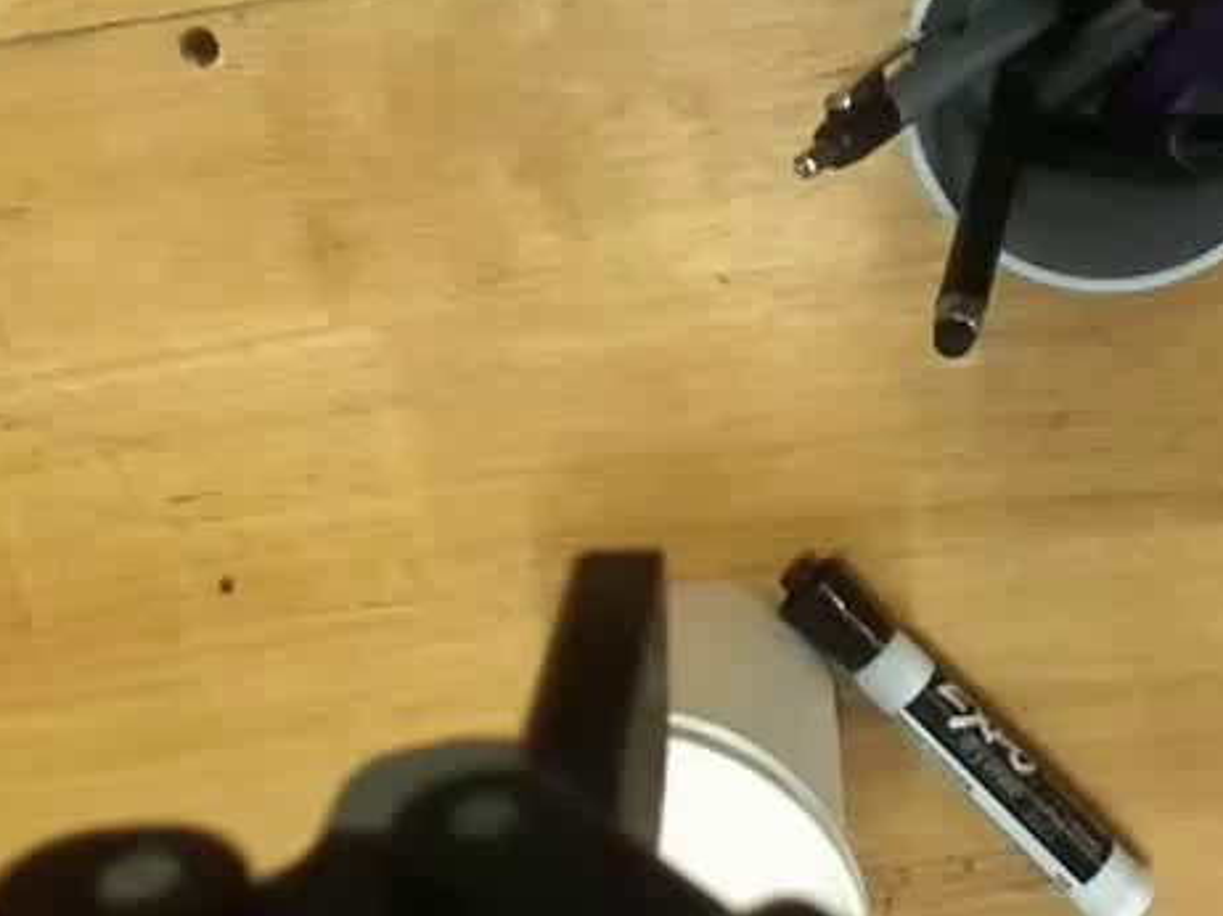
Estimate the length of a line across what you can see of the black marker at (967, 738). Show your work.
Actual span ≈ 12.3 cm
Edge pixels: (789, 565), (1144, 910)
Apparent span = √((1144 - 789)² + (910 - 565)²) = 495 px
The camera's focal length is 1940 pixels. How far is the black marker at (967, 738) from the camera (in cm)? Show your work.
Distance = focal length · actual span / apparent span = 1940 · 12.3 / 495 = 48.2 cm
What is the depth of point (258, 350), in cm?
47.3
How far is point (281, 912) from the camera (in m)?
0.113
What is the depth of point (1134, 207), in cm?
37.9
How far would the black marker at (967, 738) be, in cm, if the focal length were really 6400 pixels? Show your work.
Distance = focal length · actual span / apparent span = 6400 · 12.3 / 495 = 159.0 cm
